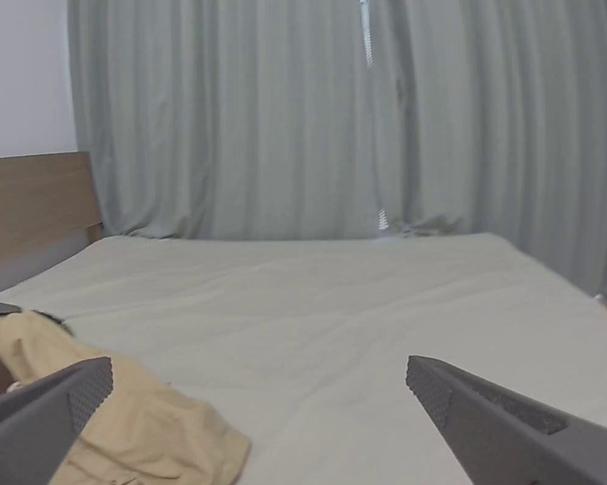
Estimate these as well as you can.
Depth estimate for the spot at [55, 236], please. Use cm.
Somewhere near 117.8cm.

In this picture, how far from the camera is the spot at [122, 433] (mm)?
The camera is 367mm from the spot at [122, 433].

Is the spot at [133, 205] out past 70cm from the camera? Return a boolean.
true

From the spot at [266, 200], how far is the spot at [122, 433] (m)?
My estimate is 1.175m.

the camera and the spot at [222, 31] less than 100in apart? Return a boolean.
true

